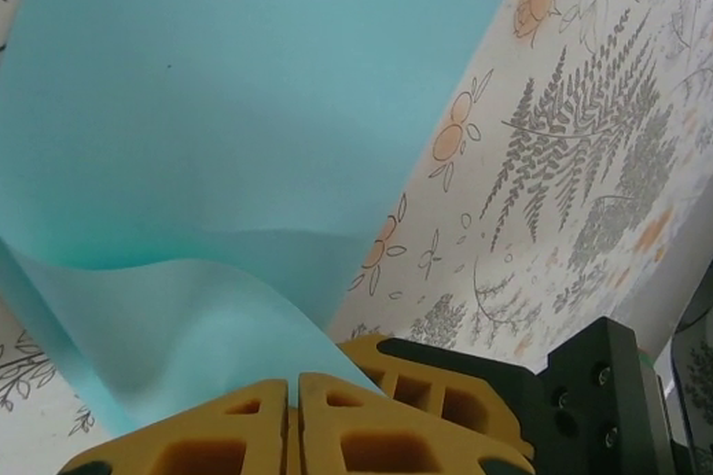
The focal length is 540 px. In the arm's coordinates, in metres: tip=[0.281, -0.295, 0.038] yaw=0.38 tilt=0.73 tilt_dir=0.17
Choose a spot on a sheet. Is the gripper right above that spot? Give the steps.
Sheet: at (263, 63)
Going straight down, the gripper lands at: (222, 334)
Error right in the image ≈ 0.019 m
Error up in the image ≈ 0.050 m
Image right, in the arm's axes = (cos(yaw), sin(yaw)) = (cos(0.38), sin(0.38)) = (0.929, 0.371)
Image up, in the arm's axes = (-sin(yaw), cos(yaw)) = (-0.371, 0.929)
Move = error right * image right + error up * image up = 0.019 * (0.929, 0.371) + 0.050 * (-0.371, 0.929) = (-0.001, 0.053) m
Goal = tip + move = (0.281, -0.295) + (-0.001, 0.053) = (0.280, -0.242) m
Length of the move = sqrt((-0.001)^2 + 0.053^2) = 0.053 m
Lined up (within 0.02 m)? 0.053 >= 0.02, so no
